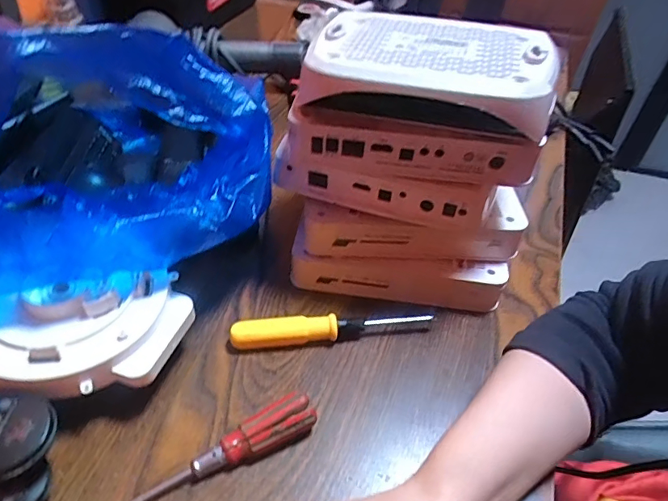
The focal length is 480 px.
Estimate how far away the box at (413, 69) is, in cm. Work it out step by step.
Opposite edges: (305, 51), (556, 89)
Physical span across the line of sight ≈ 17.4 cm
Span in the image = √((556 − 305)² + (89 − 51)²) = 254 px
Depth = focal length × physical span ÷ span in the image = 480 × 17.4 ÷ 254 = 32.9 cm
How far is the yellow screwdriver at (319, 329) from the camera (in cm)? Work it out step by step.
Opposite edges: (229, 337), (433, 319)
Physical span across the line of sight ≈ 16.1 cm
Span in the image = √((433 − 229)² + (337 − 319)²) = 205 px
Depth = focal length × physical span ÷ span in the image = 480 × 16.1 ÷ 205 = 37.7 cm
